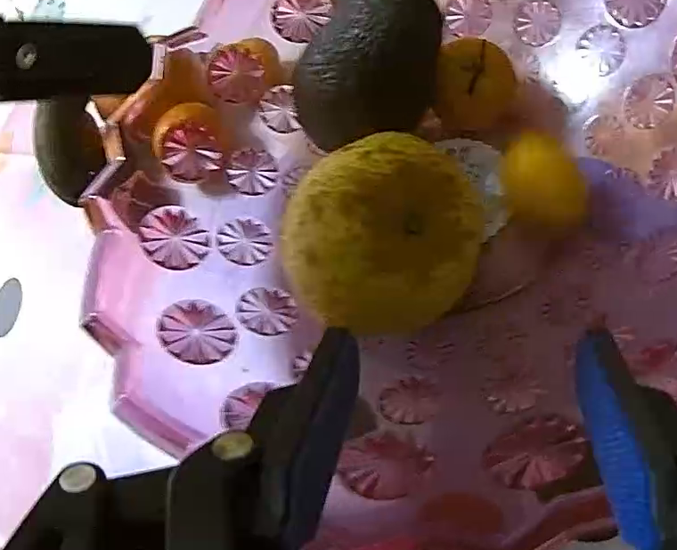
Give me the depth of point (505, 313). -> 19.6 centimeters
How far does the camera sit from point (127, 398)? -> 16.3 centimeters
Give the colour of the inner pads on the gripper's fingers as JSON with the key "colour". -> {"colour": "blue"}
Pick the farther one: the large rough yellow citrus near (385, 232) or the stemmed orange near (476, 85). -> the stemmed orange
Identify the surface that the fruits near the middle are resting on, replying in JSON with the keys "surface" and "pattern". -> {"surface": "shiny pink tray", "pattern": "round shapes with radiating lines"}
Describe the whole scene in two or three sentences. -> A gripper with two dark fingers reaches towards several fruits on a shiny pink tray with a pattern of round, radiating shapes. A large, rough yellow citrus fruit sits near the middle, with a dark avocado-like fruit behind it and smaller orange and yellow fruits around it. Part of a pale surface shows beyond the tray's angular edge.
